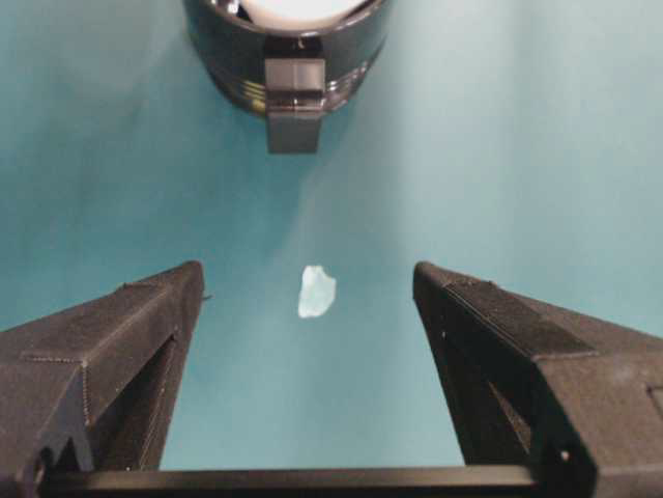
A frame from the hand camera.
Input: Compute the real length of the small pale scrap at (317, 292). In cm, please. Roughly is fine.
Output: 2cm
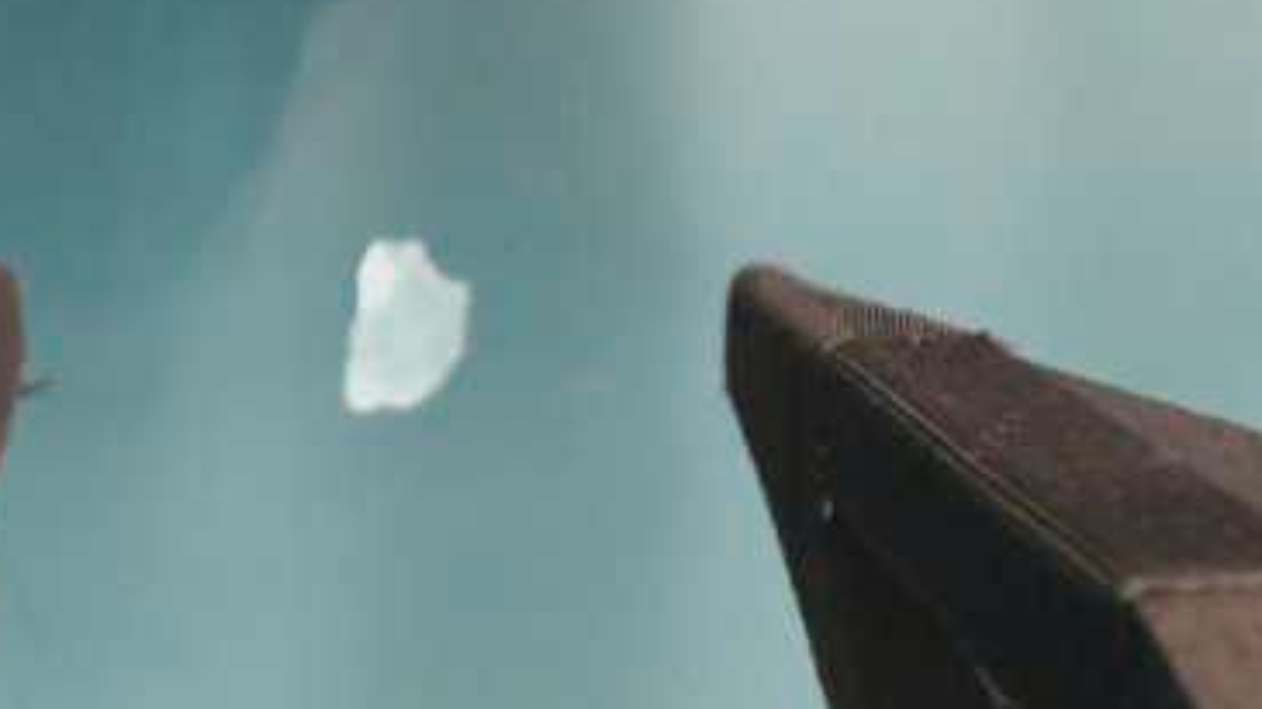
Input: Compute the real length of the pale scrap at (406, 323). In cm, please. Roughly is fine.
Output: 2cm
